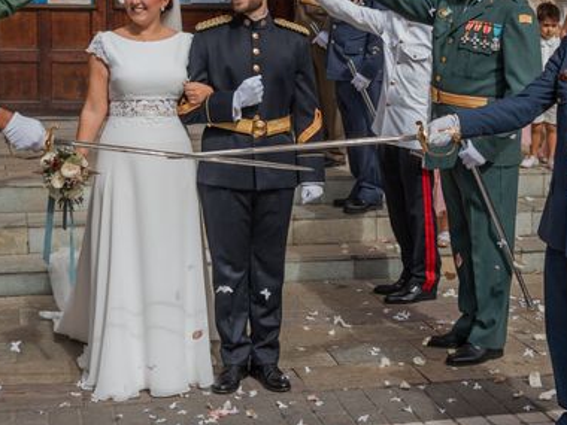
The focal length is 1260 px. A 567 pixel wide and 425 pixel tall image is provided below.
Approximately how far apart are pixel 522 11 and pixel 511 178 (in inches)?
38.5

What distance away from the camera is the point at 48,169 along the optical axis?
6349 millimetres

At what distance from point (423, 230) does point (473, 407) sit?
7.58 feet

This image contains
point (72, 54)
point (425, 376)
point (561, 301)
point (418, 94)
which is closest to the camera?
point (561, 301)

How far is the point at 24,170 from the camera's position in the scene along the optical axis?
998 centimetres

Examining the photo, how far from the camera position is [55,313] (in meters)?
8.00

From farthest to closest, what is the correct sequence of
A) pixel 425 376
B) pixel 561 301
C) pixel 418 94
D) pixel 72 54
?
pixel 72 54 > pixel 418 94 > pixel 425 376 > pixel 561 301

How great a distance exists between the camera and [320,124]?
22.4 feet

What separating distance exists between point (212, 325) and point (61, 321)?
2.92 ft

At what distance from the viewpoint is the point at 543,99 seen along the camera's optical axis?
5723mm

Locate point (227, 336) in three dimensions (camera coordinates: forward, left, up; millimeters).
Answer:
(6735, 296, -657)

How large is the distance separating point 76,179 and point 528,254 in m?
4.30

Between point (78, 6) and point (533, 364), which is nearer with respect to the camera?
point (533, 364)

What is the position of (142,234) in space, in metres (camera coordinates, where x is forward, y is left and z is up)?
(6.57, 0.73, -0.12)

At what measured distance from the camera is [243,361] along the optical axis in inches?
266

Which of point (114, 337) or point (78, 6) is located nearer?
point (114, 337)

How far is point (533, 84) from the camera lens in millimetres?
5754

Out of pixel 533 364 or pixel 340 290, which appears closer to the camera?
pixel 533 364

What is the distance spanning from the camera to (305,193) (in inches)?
264

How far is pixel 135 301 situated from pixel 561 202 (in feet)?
7.56

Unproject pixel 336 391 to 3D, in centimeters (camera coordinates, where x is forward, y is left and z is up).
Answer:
(664, -28, -94)

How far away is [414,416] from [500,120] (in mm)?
1571

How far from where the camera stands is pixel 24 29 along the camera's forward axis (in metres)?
13.2
